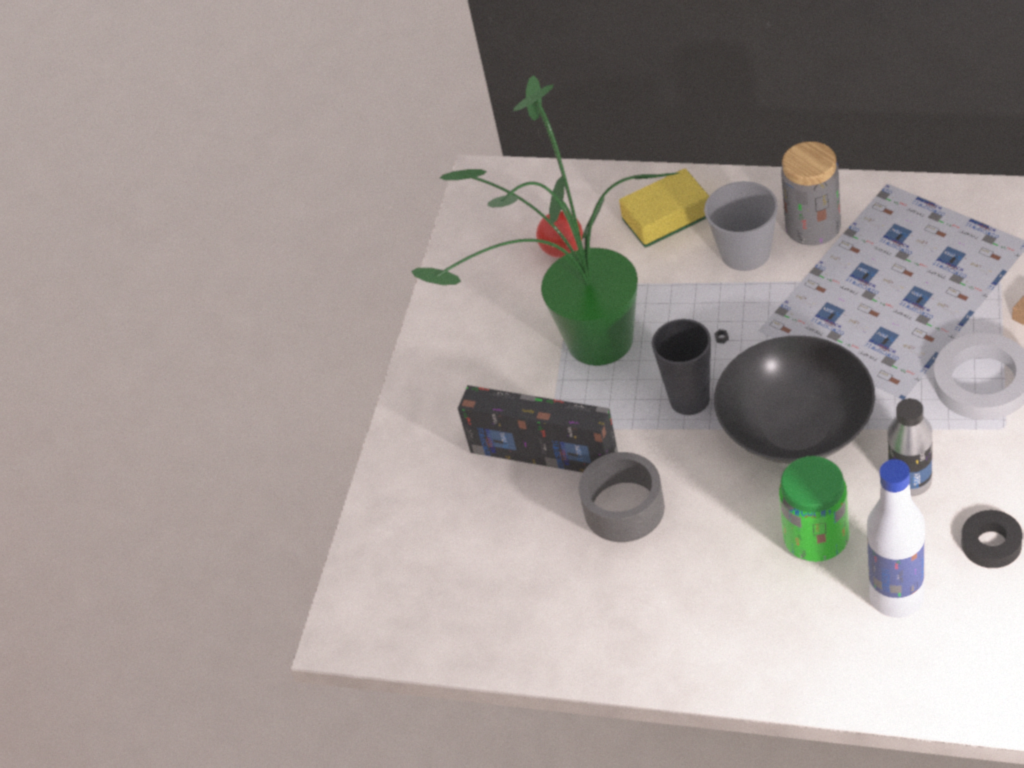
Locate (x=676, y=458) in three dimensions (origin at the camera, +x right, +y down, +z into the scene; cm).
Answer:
(19.7, 8.9, 235.0)

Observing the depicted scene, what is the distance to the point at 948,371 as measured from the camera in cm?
233.6

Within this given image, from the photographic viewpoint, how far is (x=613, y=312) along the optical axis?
2368 millimetres

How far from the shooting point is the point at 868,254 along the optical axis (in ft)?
8.218

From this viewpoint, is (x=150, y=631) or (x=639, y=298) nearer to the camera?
(x=639, y=298)

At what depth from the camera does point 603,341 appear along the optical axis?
241.1 cm

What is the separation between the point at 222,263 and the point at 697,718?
2.063 metres

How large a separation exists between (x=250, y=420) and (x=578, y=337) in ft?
4.562

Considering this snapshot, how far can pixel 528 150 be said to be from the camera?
117.76 inches

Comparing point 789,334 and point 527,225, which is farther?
point 527,225

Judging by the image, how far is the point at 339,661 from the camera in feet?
7.363

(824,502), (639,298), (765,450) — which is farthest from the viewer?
(639,298)

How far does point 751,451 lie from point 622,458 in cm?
15.1

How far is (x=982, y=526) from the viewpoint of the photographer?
2202 millimetres

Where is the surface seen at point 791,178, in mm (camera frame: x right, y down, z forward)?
(348, -256, 2448)

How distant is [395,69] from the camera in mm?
4235

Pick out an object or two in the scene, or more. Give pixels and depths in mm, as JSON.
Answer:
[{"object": "bowl", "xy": [794, 398], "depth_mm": 2373}, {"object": "sponge", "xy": [664, 207], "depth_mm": 2562}]

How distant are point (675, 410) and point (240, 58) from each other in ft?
7.338
